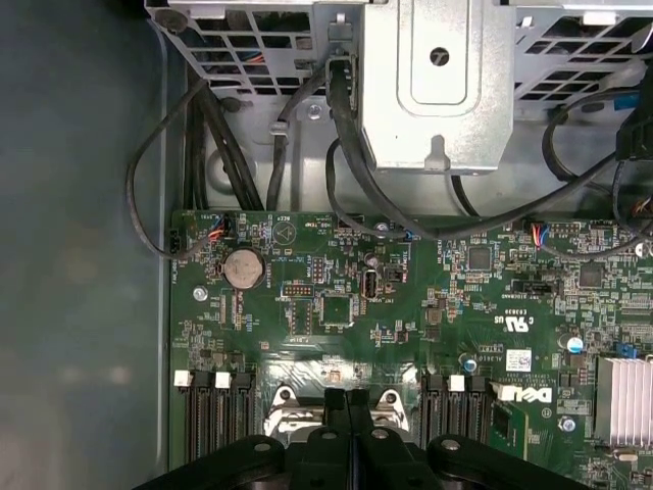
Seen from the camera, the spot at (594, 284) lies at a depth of 209 mm.
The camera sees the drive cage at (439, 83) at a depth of 128 mm.
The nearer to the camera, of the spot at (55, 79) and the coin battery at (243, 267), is the spot at (55, 79).
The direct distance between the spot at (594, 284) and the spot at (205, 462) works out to 205 mm.
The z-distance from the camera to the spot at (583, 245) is 209 mm.
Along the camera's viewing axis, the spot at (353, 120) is 141 mm out.
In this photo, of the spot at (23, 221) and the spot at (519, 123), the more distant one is the spot at (519, 123).
